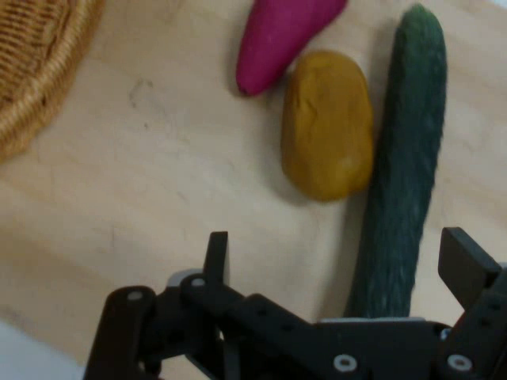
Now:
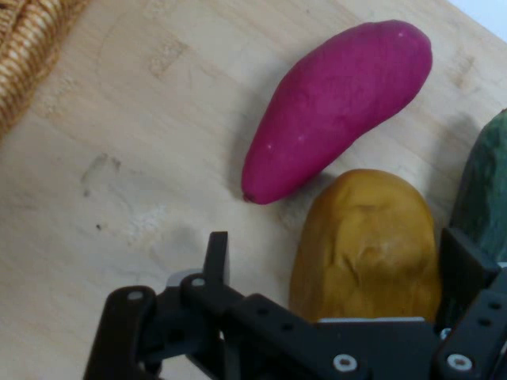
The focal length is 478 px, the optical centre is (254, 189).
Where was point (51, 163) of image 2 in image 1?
[107, 89]
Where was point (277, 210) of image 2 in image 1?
[265, 100]
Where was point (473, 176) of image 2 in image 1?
[395, 52]
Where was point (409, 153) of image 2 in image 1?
[353, 51]
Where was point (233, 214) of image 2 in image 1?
[234, 107]
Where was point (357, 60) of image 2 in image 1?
out of view
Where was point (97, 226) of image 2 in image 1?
[145, 125]
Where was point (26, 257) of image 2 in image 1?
[102, 150]
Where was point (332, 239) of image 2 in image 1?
[297, 93]
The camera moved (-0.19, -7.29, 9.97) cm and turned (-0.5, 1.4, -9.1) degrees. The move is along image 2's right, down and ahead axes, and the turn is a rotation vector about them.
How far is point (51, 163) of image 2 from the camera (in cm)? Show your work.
Same point in image 1: (107, 89)
Lens distortion: small
With the camera's turn undone = (107, 89) rotated by (0.5, -1.4, 9.1) degrees = (112, 61)
Parallax in y = 61 - 163 = -102 px
Pixels from centre = 61 - 189 = -128 px
Depth = (focal length · move down - pixels from centre · move ahead) / parallax = (478 · (-7.29) - (-128) · 9.97) / (-102) = (-3484.62 - (-1276.16)) / (-102) = -2208.46 / (-102) = 21.7 cm
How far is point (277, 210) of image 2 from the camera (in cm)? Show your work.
Same point in image 1: (265, 100)
Lens distortion: small
With the camera's turn undone = (265, 100) rotated by (0.5, -1.4, 9.1) degrees = (268, 98)
Parallax in y = 98 - 210 = -112 px
Pixels from centre = 98 - 189 = -91 px
Depth = (focal length · move down - pixels from centre · move ahead) / parallax = (478 · (-7.29) - (-91) · 9.97) / (-112) = (-3484.62 - (-907.27)) / (-112) = -2577.35 / (-112) = 23.0 cm
